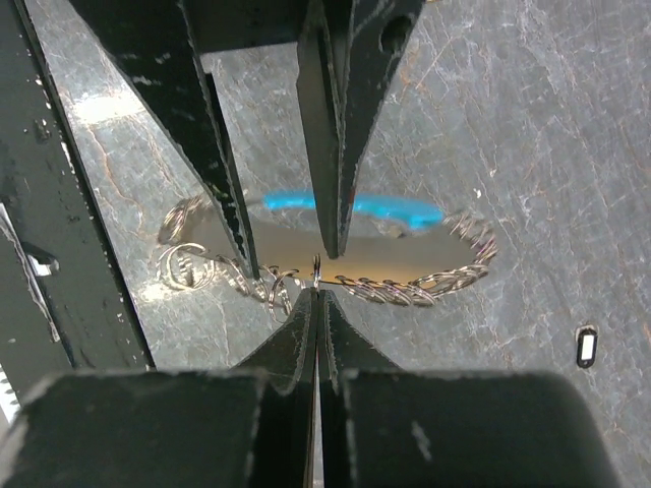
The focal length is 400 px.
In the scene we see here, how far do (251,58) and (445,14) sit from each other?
0.186m

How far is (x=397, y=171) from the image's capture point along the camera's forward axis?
384mm

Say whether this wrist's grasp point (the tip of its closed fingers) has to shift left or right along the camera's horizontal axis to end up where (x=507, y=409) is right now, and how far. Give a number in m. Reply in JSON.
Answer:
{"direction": "right", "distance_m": 0.017}

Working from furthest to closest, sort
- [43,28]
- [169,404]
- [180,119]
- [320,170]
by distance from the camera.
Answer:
[43,28], [320,170], [180,119], [169,404]

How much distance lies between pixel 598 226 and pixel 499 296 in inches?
5.43

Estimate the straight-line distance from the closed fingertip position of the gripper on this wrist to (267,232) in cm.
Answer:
24.0

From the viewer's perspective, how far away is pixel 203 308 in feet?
1.218

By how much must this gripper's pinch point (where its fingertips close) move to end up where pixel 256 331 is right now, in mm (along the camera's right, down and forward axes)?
(-63, 63, 235)

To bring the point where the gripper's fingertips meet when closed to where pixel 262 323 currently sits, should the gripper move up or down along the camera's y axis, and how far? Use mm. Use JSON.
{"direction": "down", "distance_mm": 55}

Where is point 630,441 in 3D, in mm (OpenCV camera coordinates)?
(384, 247, 494)

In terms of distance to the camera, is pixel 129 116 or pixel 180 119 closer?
pixel 180 119

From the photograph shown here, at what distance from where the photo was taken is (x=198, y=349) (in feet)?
1.234

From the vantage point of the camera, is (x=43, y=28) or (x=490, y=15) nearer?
(x=43, y=28)

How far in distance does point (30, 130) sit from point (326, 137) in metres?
0.319

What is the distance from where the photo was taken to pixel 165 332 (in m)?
0.368

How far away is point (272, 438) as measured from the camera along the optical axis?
0.140 ft

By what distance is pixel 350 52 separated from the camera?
0.092 m

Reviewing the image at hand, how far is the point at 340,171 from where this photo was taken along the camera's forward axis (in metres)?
0.118

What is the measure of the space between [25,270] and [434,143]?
385mm

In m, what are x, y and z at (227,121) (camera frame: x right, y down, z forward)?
(-0.085, -0.109, 0.349)

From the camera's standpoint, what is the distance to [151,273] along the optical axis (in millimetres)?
358

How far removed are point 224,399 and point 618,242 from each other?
0.534m

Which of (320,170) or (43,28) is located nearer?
(320,170)

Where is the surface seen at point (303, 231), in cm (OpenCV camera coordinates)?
(-1.9, -1.3, 38.0)

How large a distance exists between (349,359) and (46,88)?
0.363 meters

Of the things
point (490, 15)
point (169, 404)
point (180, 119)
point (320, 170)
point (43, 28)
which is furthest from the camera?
point (490, 15)

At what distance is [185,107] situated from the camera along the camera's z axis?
9.1cm
